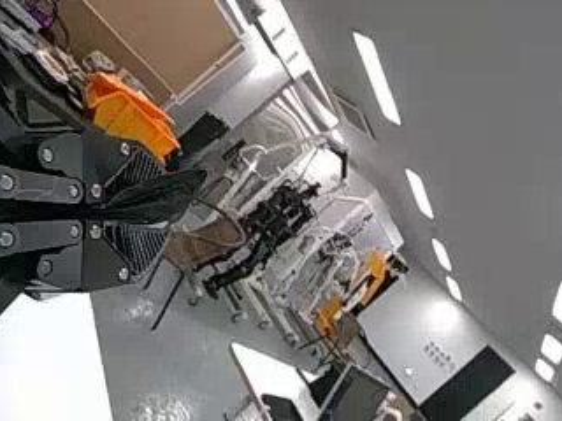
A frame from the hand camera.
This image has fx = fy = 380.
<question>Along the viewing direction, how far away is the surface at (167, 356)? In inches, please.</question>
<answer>85.6 in</answer>
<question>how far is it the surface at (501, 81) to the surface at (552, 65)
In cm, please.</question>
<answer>46.5 cm</answer>
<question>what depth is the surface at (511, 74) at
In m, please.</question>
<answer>2.514 m</answer>
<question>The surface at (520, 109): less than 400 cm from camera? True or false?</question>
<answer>True</answer>
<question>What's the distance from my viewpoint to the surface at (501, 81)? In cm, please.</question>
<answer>265.4 cm</answer>
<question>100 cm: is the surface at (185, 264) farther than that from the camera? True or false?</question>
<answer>True</answer>
